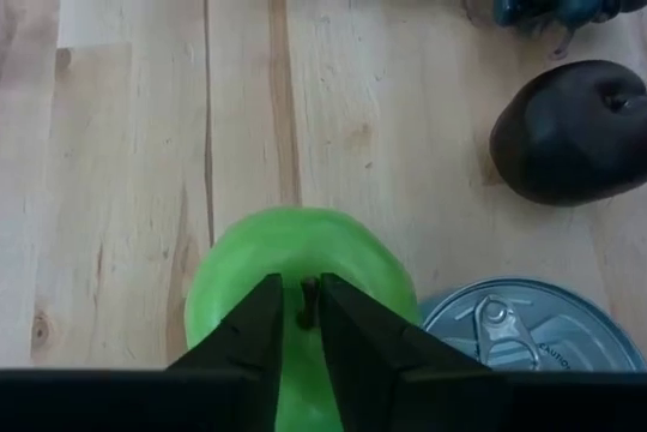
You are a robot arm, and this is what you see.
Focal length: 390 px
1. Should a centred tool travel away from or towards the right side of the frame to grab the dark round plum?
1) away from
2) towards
2
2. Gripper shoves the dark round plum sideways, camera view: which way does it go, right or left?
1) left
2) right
2
